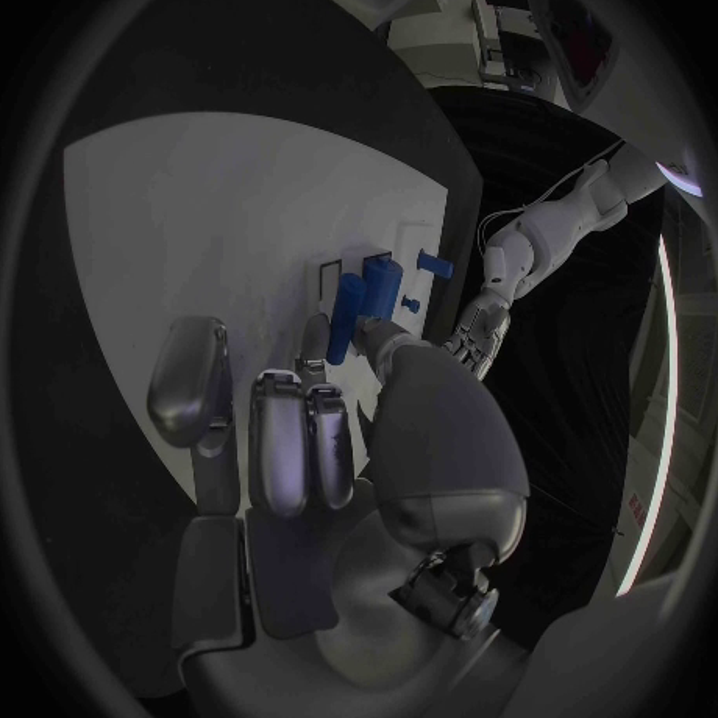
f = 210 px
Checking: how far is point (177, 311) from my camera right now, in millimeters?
Roughly 72mm from the viewpoint.
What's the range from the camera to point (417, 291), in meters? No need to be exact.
Approximately 0.28m.
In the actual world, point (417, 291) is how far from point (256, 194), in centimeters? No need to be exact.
approx 24cm
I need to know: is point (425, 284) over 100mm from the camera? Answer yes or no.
yes
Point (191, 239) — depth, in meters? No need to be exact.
0.07m, roughly.
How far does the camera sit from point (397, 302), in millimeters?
The camera is 239mm from point (397, 302).
